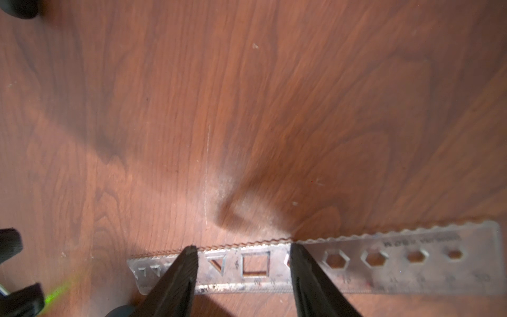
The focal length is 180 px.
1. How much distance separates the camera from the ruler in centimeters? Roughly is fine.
8 cm
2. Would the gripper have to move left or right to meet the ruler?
Right
